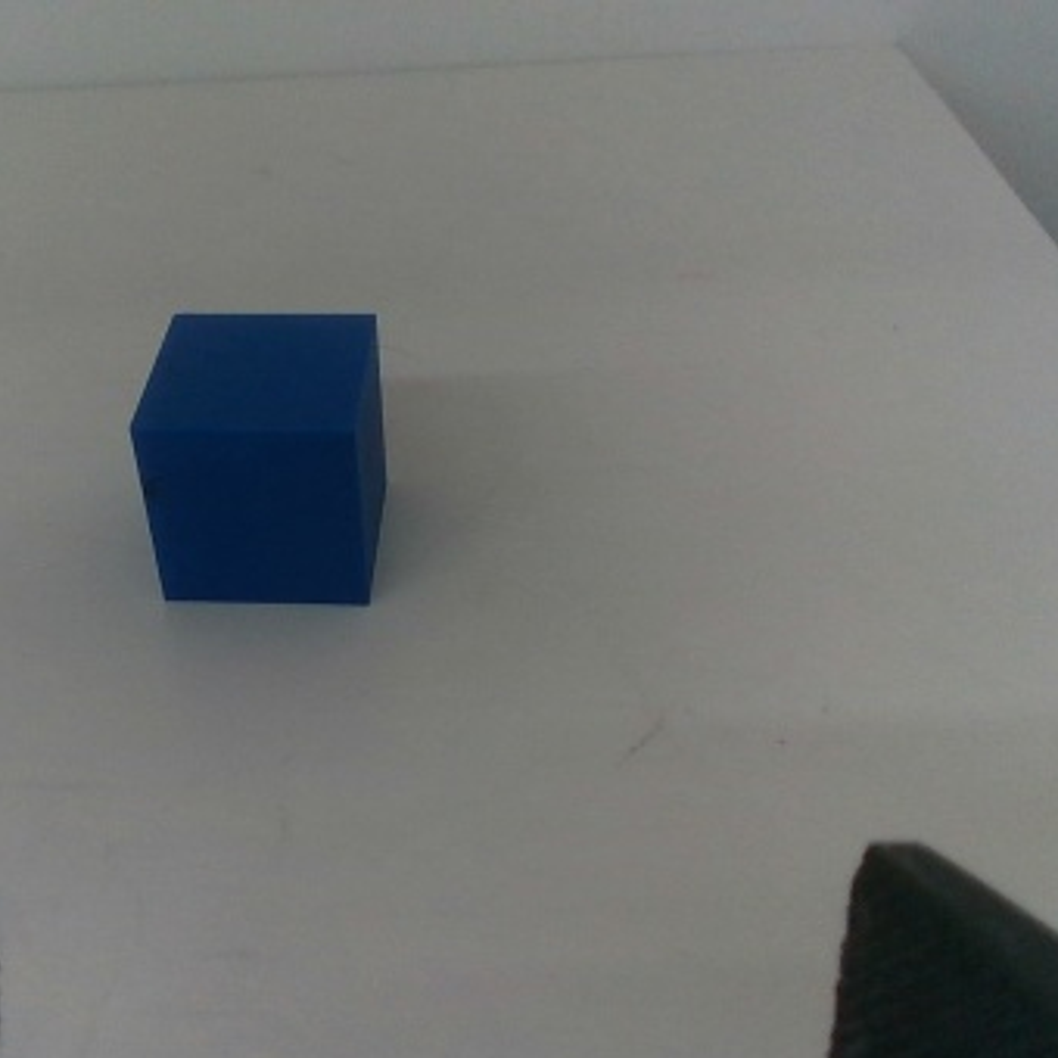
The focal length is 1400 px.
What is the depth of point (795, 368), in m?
0.401
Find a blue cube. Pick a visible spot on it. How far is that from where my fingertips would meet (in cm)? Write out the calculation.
Where the fingertips would meet: at (411, 946), depth ≈ 11.9 cm
Blue cube: at (259, 455), depth ≈ 30.9 cm
Forward = object depth - fingertip depth = 30.9 - 11.9 = 19.0 cm
Right of the fingertips ≈ -2.2 cm
Down from the fingertips ≈ -5.7 cm
Straight-line distance = √(forward² + right² + down²) = √(19.0² + (-2.2)² + (-5.7)²) = 20.0 cm
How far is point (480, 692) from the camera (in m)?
0.308
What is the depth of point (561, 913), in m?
0.261
